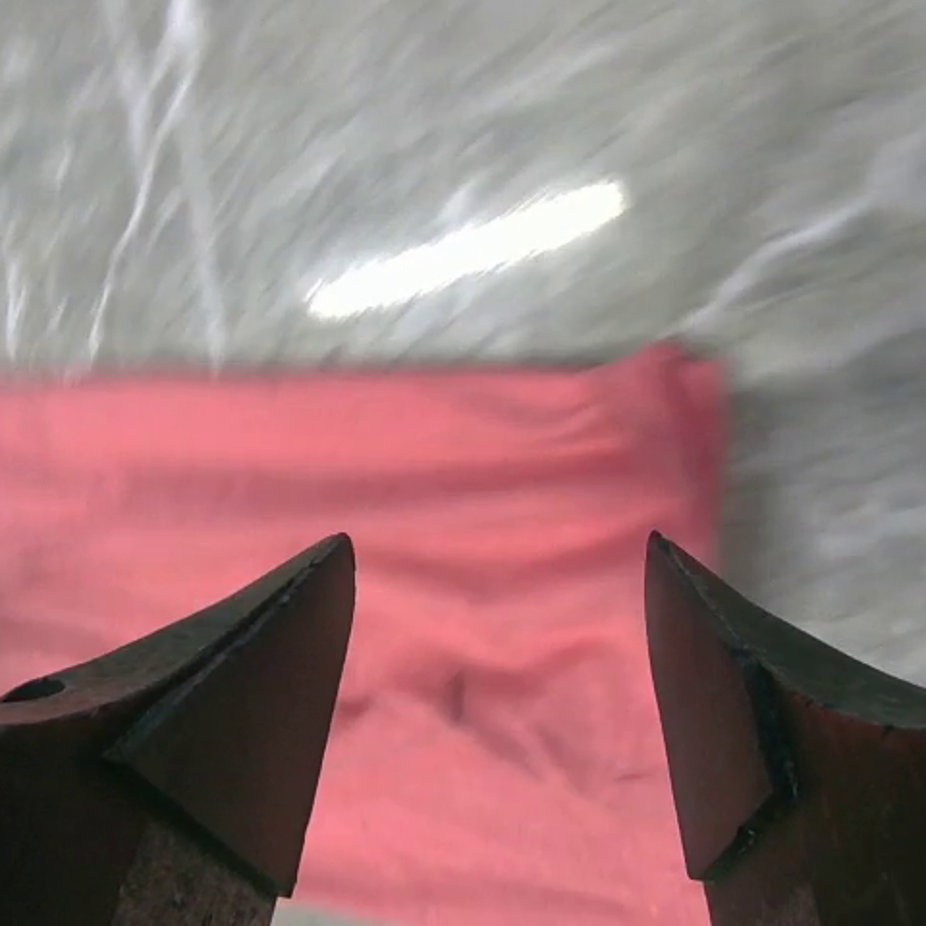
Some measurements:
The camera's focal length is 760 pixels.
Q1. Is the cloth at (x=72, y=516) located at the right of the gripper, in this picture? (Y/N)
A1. N

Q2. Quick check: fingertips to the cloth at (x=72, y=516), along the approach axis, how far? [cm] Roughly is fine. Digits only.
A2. 10

